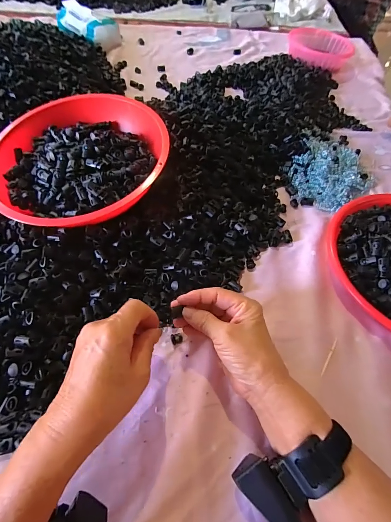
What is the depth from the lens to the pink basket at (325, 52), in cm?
75.6
